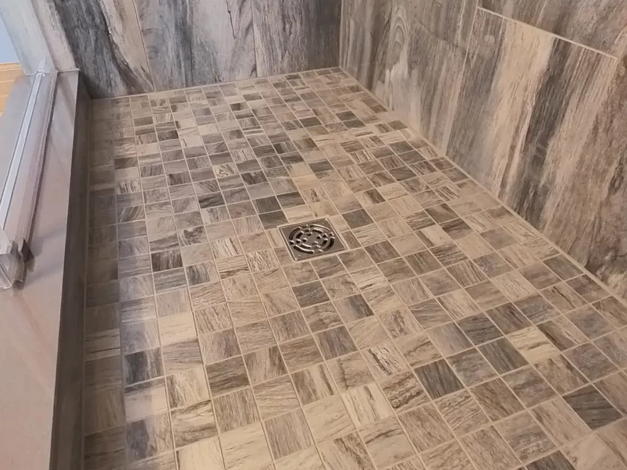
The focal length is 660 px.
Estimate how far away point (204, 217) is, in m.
1.142
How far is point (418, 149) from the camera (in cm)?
133.4
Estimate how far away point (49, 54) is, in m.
1.404
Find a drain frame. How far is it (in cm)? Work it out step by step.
Pixel: (315, 224)
Endpoints: (283, 238), (343, 241)
Apparent size = sqrt((343 - 283)^2 + (241 - 238)^2) = 60 px
True size ≈ 10.1 cm
Depth = focal length * true size / apparent size = 660 * 10.1 / 60 = 111.1 cm
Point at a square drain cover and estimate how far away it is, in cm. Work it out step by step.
Pixel: (311, 239)
Endpoints: (283, 238), (341, 240)
Apparent size = sqrt((341 - 283)^2 + (240 - 238)^2) = 58 px
True size ≈ 9.7 cm
Depth = focal length * true size / apparent size = 660 * 9.7 / 58 = 110.4 cm
